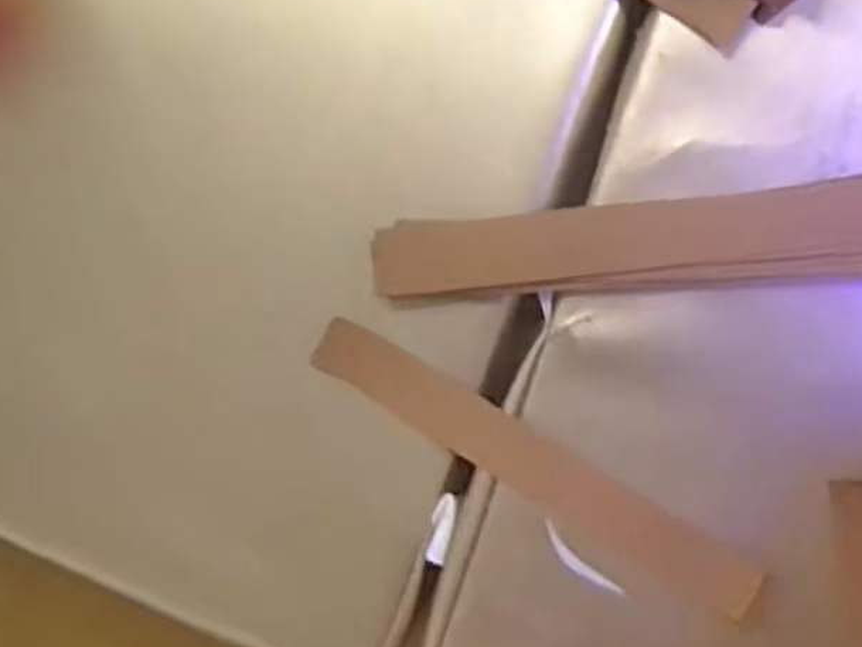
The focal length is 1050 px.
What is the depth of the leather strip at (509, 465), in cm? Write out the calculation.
Edges: (319, 341), (757, 604)
Actual size ≈ 16.9 cm
Size in pixels = √((757 − 319)² + (604 − 341)²) = 511 px
Depth = focal length × actual size / size in pixels = 1050 × 16.9 / 511 = 34.7 cm
